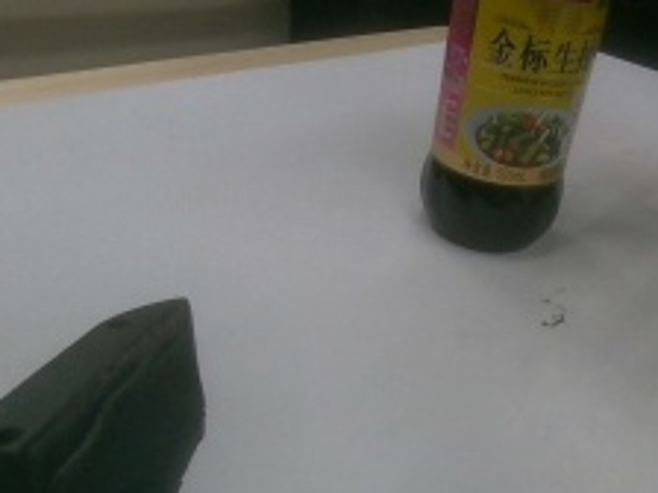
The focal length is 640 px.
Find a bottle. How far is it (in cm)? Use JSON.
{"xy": [527, 36], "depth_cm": 23.2}
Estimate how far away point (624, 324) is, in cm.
25.7
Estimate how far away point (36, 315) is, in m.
0.216
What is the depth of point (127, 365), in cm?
7.1
